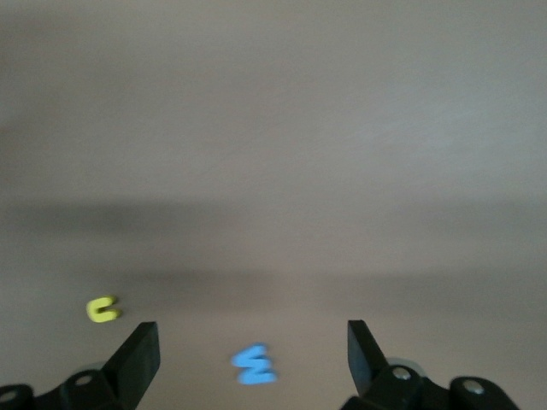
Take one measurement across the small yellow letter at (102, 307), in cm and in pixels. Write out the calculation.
Real size: about 2.5 cm
Opposite edges: (99, 297), (107, 321)
Size in pixels = sqrt((107 - 99)^2 + (321 - 297)^2) = 25 px
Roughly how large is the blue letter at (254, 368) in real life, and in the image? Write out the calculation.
Real size: about 3.7 cm
Opposite edges: (247, 348), (259, 383)
Size in pixels = sqrt((259 - 247)^2 + (383 - 348)^2) = 37 px
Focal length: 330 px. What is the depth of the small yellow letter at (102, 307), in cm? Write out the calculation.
Depth = focal length * real size / size in pixels = 330 * 2.5 / 25 = 33.0 cm
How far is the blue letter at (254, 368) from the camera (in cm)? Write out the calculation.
Depth = focal length * real size / size in pixels = 330 * 3.7 / 37 = 33.0 cm
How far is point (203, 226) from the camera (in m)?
0.32
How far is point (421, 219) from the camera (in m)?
0.31
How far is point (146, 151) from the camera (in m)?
0.31
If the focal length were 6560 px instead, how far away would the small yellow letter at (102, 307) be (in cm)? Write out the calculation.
Depth = focal length * real size / size in pixels = 6560 * 2.5 / 25 = 656.0 cm
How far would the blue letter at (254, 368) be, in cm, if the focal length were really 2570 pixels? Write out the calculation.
Depth = focal length * real size / size in pixels = 2570 * 3.7 / 37 = 257.0 cm
